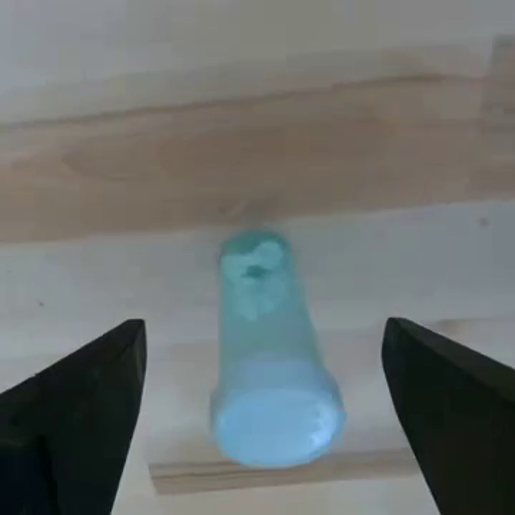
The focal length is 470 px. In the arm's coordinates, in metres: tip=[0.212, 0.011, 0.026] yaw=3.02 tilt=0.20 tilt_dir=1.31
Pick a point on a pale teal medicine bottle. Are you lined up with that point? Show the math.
Pale teal medicine bottle: at (276, 398)
Going straight down, the gripper lands at: (269, 336)
Offset right in the image: about 0.001 m
Offset up in the image: about 0.004 m
Image right, in the arm's axes = (cos(yaw), sin(yaw)) = (cos(3.02), sin(3.02)) = (-0.993, 0.121)
Image up, in the arm's axes = (-sin(yaw), cos(yaw)) = (-0.121, -0.993)
Move = offset right * image right + offset up * image up = 0.001 * (-0.993, 0.121) + 0.004 * (-0.121, -0.993) = (-0.001, -0.004) m
Target = tip + move = (0.212, 0.011) + (-0.001, -0.004) = (0.211, 0.007) m
Length of the move = sqrt((-0.001)^2 + (-0.004)^2) = 0.004 m
Lined up (within 0.02 m)? 0.004 < 0.02, so yes
